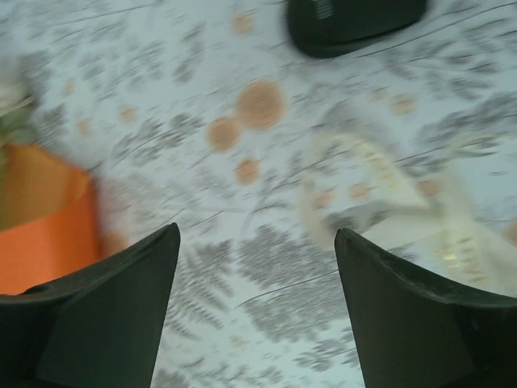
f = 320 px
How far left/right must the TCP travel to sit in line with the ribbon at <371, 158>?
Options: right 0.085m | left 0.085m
right 0.085m

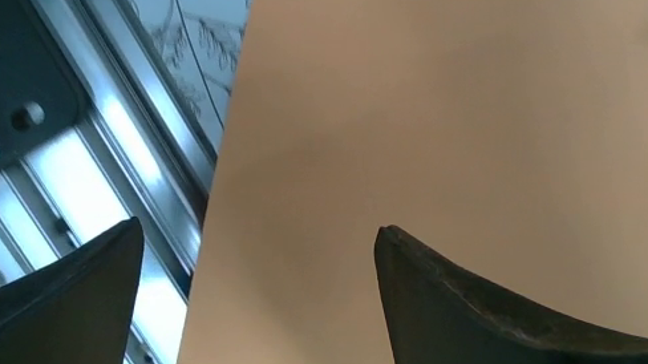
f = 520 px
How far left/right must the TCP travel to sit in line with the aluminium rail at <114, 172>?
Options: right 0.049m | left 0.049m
left 0.049m

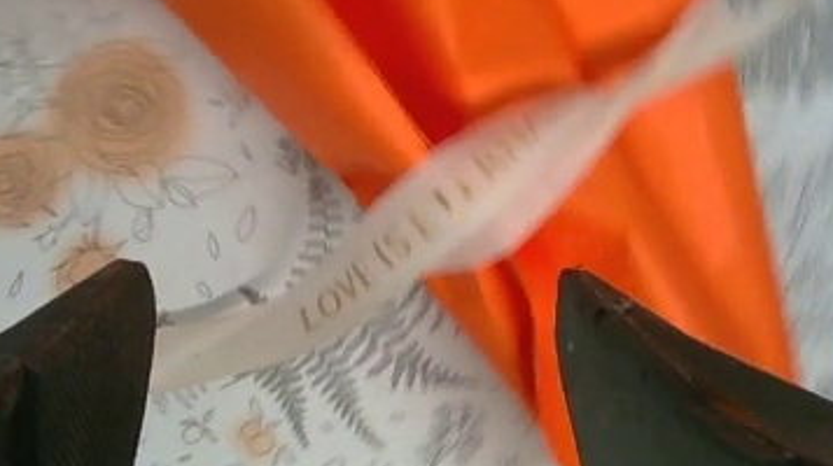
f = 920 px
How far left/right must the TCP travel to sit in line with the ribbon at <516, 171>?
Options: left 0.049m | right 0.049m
right 0.049m

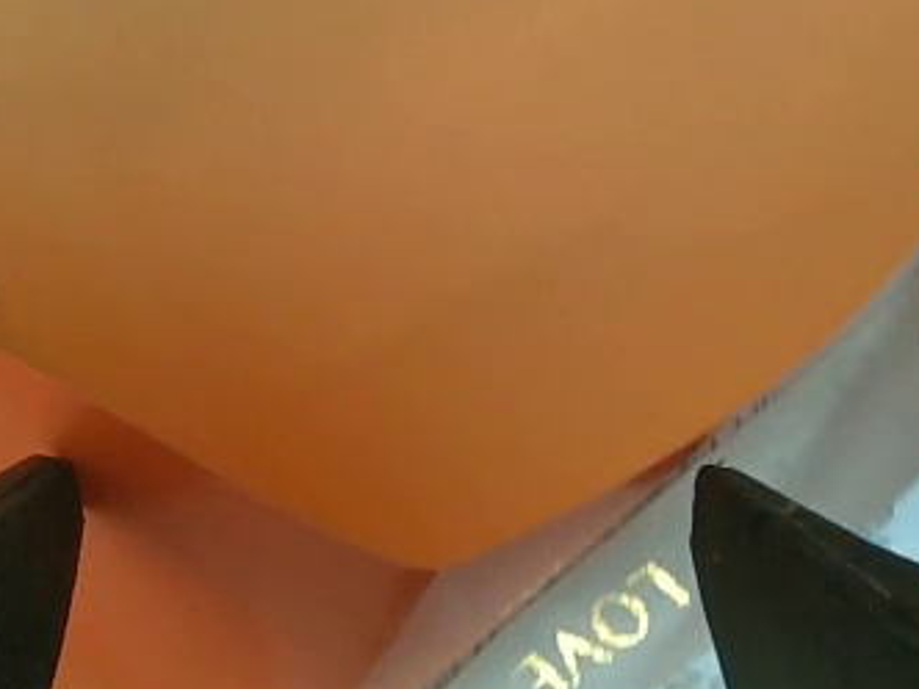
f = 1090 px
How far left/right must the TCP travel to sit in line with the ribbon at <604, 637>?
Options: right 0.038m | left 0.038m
right 0.038m

